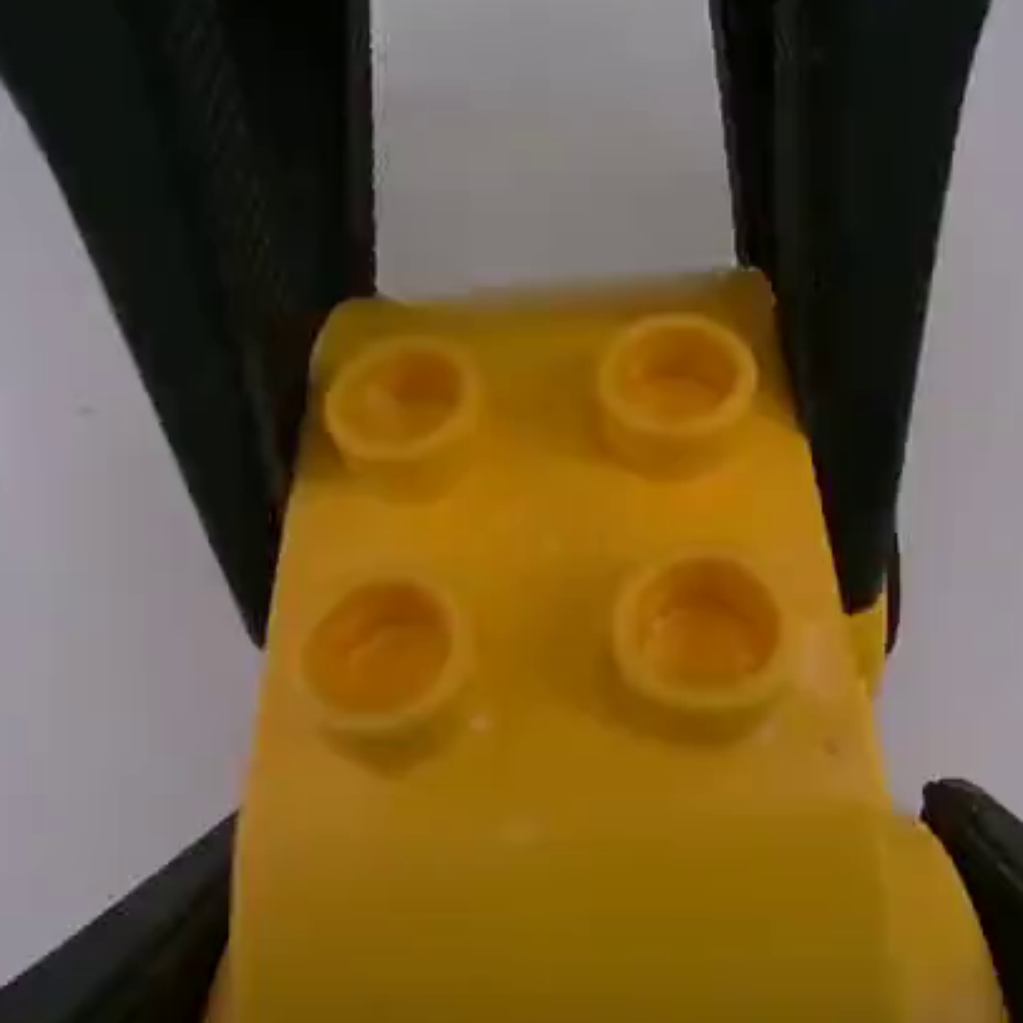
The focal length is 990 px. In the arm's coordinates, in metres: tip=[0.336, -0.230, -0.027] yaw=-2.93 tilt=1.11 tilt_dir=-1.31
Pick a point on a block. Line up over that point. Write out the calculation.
Block: pixel (541, 549)
Spot straight below the gripper: (617, 838)
Offset right in the image ≈ -0.001 m
Offset up in the image ≈ 0.006 m
Image right, in the arm's axes = (cos(yaw), sin(yaw)) = (cos(-2.93), sin(-2.93)) = (-0.978, -0.210)
Image up, in the arm's axes = (-sin(yaw), cos(yaw)) = (0.210, -0.978)
Move = offset right × image right + offset up × image up = -0.001 × (-0.978, -0.210) + 0.006 × (0.210, -0.978) = (0.002, -0.006) m
New position = tip + move = (0.336, -0.230) + (0.002, -0.006) = (0.338, -0.236) m
Distance to move = √(0.002² + (-0.006)²) = 0.006 m
Lined up before moving (within 0.02 m)? 0.006 < 0.02, so yes
